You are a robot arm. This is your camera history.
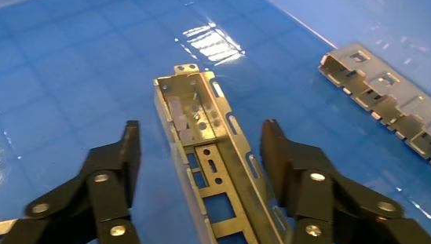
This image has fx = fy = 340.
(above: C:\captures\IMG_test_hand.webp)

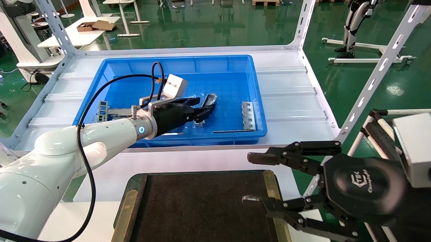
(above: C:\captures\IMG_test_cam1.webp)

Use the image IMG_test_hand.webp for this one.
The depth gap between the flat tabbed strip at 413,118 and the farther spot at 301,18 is 6.5 centimeters.
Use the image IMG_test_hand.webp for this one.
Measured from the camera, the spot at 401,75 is 23.6 centimeters away.
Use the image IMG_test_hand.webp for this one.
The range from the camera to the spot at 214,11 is 27.3 centimeters.
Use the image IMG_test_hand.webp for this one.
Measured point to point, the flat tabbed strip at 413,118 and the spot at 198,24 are 15.5 centimeters apart.
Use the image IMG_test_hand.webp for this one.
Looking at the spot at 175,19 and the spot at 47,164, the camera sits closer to the spot at 47,164.
